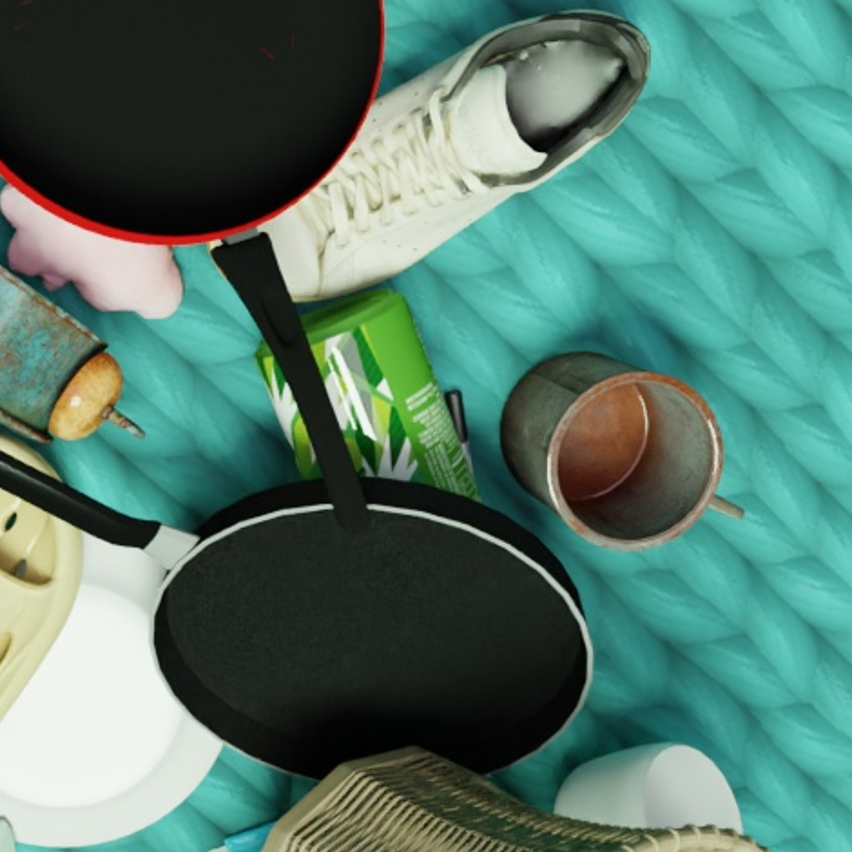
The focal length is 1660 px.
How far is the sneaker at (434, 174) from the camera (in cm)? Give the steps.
Edges: (276, 258), (638, 28)
Actual size across the line of sight ≈ 21.2 cm
Apparent size = √((638 - 276)² + (258 - 28)²) = 429 px
Distance = focal length · actual size / apparent size = 1660 · 21.2 / 429 = 82.0 cm
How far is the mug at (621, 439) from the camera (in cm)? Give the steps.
Edges: (501, 451), (724, 451)
Actual size across the line of sight ≈ 11.7 cm
Apparent size = 724 - 501 = 223 px
Distance = focal length · actual size / apparent size = 1660 · 11.7 / 223 = 87.1 cm
